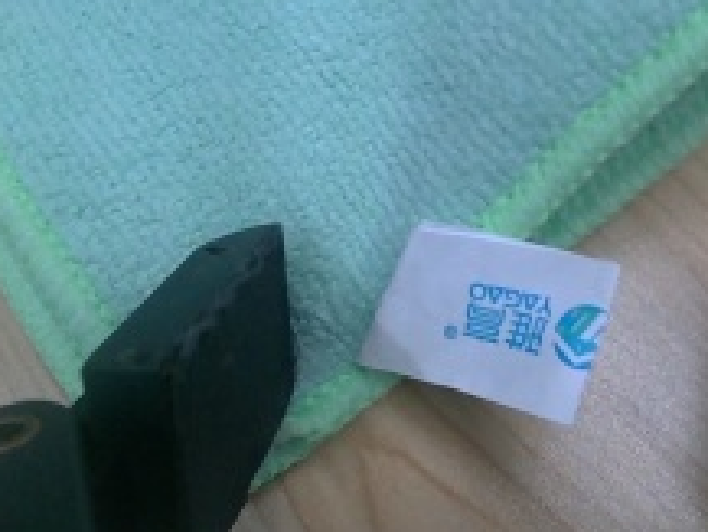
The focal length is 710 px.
the spot at <177, 89> distance to camera	4 in
lens-to-spot at <683, 350> distance	4 in
further back: the spot at <135, 409> or the spot at <569, 119>	the spot at <569, 119>
the white label at <491, 321> camera depth	3 in
